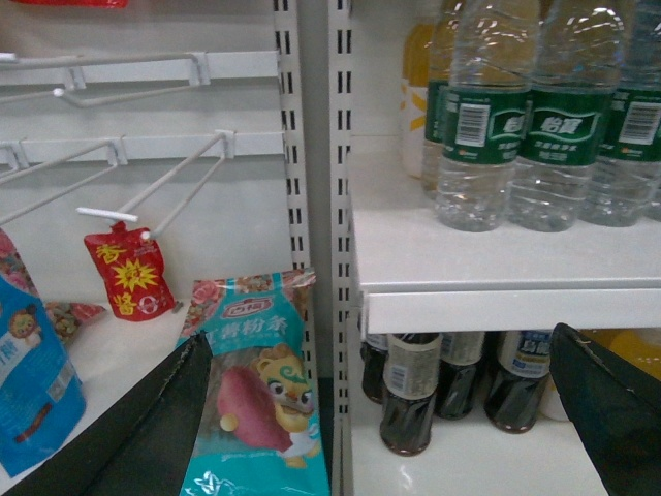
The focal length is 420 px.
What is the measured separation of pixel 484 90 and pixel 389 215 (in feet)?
0.457

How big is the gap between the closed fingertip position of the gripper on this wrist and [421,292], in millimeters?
197

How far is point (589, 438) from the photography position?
0.088 metres

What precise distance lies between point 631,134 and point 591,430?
0.327 m

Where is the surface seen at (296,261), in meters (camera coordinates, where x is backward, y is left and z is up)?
(-0.692, 0.071, -0.005)

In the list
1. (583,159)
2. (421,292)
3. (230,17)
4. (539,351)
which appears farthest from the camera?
(230,17)

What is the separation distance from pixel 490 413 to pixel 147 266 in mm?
526

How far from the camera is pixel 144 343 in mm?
603

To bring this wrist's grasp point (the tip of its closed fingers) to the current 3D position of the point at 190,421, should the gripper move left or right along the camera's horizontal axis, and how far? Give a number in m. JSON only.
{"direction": "left", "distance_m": 0.041}

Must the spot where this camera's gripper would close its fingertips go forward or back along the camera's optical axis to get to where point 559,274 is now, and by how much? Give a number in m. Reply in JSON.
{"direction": "forward", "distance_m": 0.200}

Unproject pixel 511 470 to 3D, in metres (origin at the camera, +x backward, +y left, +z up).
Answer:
(-0.481, -0.200, -0.247)

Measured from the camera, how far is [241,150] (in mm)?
559

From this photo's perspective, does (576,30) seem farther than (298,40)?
No

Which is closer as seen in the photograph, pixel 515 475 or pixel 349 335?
pixel 515 475

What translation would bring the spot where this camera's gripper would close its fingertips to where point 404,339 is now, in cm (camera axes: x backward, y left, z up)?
(-32.4, -5.7, -6.0)

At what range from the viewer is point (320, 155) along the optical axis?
24.52 inches

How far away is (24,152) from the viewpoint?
53.9cm

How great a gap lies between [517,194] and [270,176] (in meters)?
0.367

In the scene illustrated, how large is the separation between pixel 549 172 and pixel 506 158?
0.127 ft

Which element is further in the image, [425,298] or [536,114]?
[536,114]

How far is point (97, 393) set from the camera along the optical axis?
1.713 feet

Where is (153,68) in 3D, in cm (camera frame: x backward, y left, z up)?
(-49.6, 22.4, 23.0)

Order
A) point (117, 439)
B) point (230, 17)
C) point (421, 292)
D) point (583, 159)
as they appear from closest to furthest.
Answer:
point (117, 439) → point (421, 292) → point (583, 159) → point (230, 17)

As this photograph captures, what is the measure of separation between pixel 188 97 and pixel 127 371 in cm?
37.4

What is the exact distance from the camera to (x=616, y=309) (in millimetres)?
293

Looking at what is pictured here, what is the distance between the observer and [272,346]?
51.9 cm

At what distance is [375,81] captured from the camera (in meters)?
0.549
